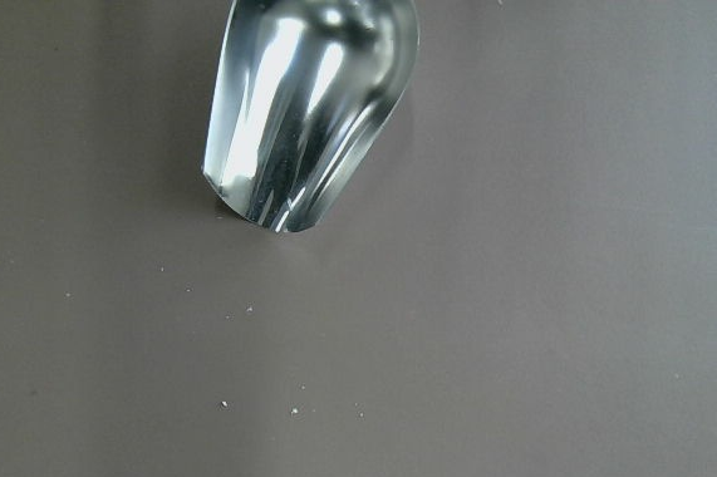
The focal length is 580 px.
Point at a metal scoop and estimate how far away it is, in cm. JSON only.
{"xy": [304, 113], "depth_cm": 30.5}
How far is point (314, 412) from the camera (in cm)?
32.8
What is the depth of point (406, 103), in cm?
33.1
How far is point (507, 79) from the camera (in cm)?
33.3
